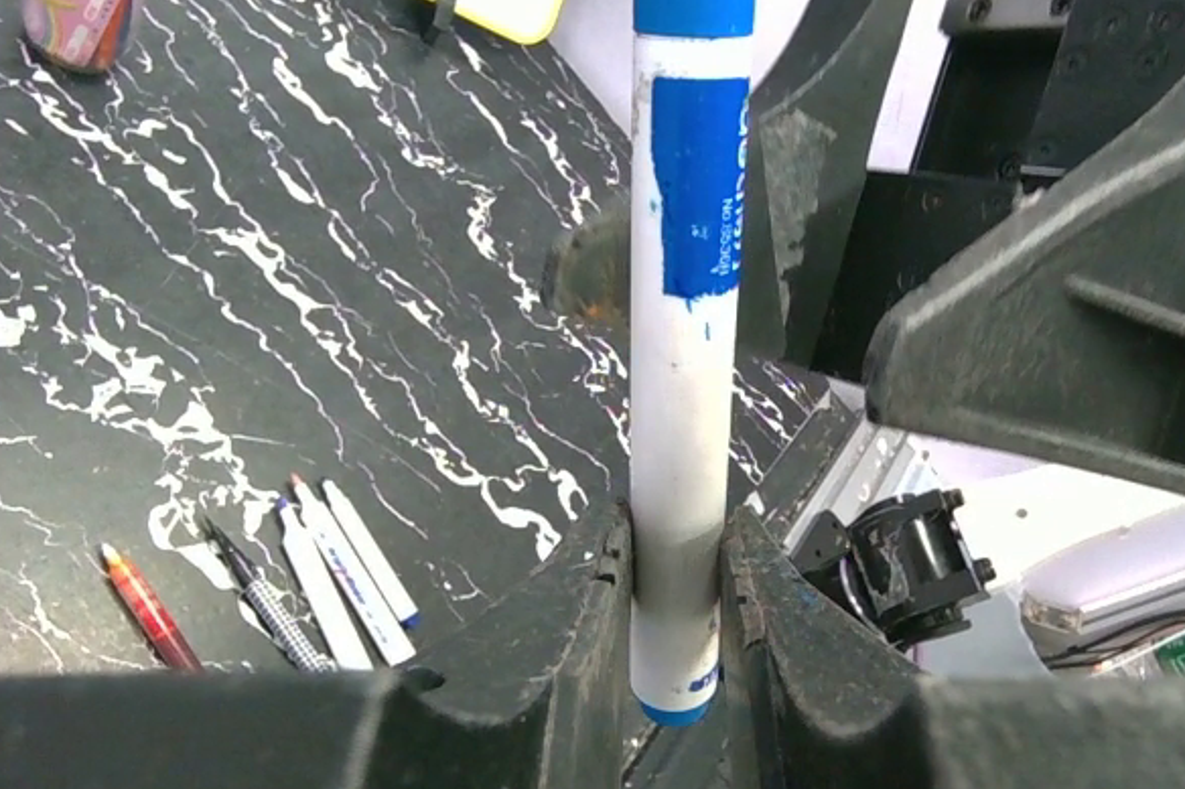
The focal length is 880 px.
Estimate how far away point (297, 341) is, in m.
0.467
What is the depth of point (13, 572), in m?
0.335
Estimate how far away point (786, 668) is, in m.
0.076
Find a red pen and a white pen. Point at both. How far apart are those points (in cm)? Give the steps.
Red pen: at (132, 589), depth ~ 35.4 cm
White pen: at (341, 508), depth ~ 43.3 cm
Gap across the image ~ 6.0 cm
Depth gap = 43.3 - 35.4 = 7.9 cm
Straight-line distance = sqrt(gap across the image**2 + depth gap**2) = sqrt(6.0**2 + 7.9**2) = 9.9 cm
